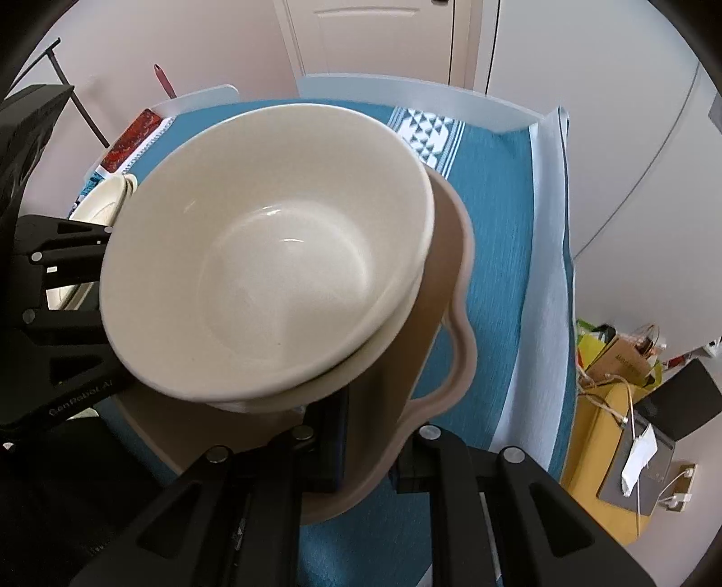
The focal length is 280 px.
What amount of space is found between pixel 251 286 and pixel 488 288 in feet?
0.42

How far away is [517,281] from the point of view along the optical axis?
149 millimetres

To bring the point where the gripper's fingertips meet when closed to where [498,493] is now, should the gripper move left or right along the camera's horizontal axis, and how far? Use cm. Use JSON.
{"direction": "right", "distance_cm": 3.8}

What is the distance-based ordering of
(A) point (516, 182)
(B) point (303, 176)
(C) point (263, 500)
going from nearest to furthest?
(C) point (263, 500) → (B) point (303, 176) → (A) point (516, 182)

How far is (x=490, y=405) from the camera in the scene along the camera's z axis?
12.7 centimetres

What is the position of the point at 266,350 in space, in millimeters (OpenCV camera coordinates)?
(-38, 17, 106)

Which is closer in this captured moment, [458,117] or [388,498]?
[388,498]

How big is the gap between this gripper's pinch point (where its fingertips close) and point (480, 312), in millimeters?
76

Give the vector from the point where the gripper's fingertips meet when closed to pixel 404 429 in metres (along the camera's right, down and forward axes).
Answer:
(0.011, -0.003, -0.057)

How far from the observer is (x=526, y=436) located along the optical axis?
0.10m

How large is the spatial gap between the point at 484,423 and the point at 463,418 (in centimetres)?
1.2

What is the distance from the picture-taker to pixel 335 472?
65mm

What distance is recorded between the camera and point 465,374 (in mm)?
71

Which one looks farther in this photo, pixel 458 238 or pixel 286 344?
pixel 286 344

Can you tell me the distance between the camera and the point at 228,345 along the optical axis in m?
0.11

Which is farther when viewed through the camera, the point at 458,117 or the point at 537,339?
the point at 458,117

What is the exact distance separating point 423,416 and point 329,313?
0.06 m

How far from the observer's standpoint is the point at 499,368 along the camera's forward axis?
13.3 cm

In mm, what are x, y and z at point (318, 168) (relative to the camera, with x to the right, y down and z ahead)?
(-18, -59, 106)

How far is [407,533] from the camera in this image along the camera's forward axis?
10.5cm

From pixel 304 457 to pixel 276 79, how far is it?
35.6cm

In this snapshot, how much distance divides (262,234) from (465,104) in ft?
0.72

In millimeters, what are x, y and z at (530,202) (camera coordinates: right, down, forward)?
(120, -75, 159)

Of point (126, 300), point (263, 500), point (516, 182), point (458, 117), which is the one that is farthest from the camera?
point (458, 117)

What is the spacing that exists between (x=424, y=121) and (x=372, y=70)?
0.269 ft

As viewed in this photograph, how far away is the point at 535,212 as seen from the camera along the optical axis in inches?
5.93

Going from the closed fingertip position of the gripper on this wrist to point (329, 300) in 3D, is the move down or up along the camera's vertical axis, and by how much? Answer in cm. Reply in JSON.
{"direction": "up", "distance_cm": 4.0}
